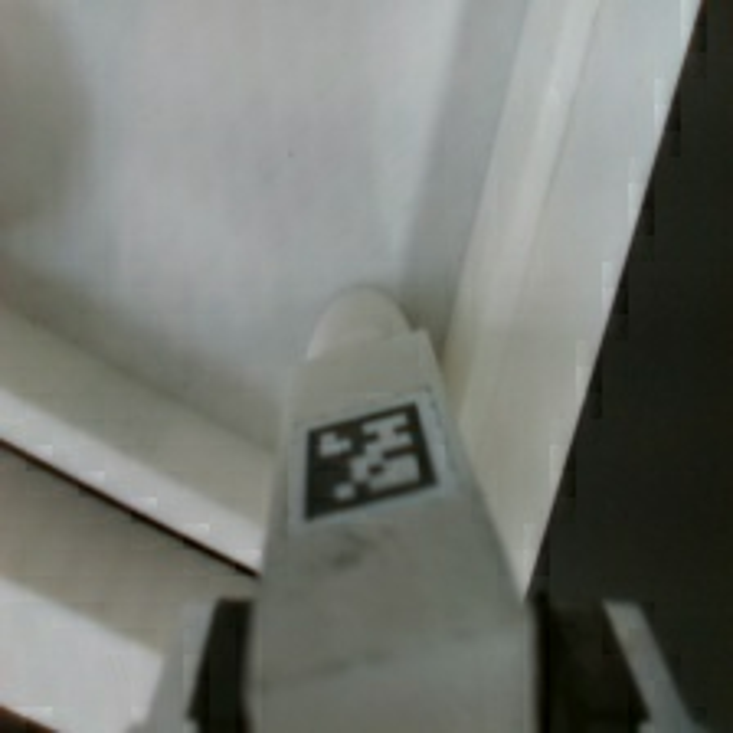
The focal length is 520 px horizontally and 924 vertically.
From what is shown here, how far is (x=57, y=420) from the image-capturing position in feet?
0.389

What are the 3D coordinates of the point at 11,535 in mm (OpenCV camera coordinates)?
(-90, 25, 130)

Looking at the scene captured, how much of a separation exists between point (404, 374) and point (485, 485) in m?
0.038

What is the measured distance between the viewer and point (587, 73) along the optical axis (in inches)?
4.41

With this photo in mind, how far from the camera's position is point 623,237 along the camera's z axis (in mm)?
118

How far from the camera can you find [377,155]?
5.37 inches

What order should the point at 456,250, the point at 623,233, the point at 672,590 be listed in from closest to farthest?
the point at 623,233 → the point at 456,250 → the point at 672,590

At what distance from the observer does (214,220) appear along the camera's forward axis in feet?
0.446

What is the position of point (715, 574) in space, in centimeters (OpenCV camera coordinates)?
(11.2, 3.9, 16.9)

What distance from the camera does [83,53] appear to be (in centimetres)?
12.7

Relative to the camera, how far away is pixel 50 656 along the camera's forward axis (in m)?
0.127

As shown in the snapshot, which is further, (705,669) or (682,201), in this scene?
(705,669)

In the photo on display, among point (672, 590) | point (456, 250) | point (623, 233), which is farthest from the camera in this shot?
point (672, 590)

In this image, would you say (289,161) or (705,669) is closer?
(289,161)

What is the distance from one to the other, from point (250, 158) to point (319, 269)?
0.079 ft

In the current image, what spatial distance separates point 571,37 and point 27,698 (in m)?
0.154

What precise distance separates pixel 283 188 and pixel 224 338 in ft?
0.093

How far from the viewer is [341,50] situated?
0.131 m

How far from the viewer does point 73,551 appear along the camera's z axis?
133 mm

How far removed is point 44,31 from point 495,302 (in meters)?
0.115

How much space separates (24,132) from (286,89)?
65 millimetres

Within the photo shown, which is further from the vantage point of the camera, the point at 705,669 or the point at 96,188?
the point at 705,669

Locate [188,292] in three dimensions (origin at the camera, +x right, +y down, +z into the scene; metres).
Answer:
(-0.049, -0.010, 0.139)
